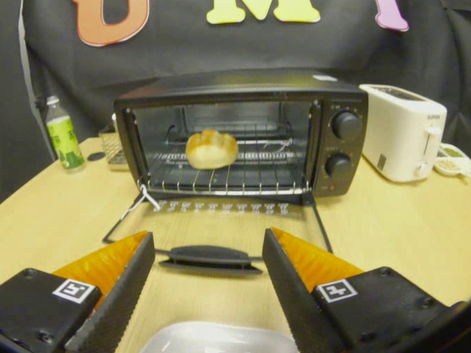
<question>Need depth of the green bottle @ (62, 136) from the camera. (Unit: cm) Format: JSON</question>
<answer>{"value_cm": 43}</answer>
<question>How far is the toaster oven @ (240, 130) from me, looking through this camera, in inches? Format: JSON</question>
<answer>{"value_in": 20}</answer>
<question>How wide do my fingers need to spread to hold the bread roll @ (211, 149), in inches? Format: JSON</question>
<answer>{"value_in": 3}</answer>
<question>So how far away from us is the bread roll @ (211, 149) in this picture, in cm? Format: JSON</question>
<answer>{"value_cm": 30}</answer>
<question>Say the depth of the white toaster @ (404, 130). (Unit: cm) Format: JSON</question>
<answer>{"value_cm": 28}</answer>
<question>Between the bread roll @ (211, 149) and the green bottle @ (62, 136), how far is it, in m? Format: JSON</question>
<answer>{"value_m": 0.35}</answer>
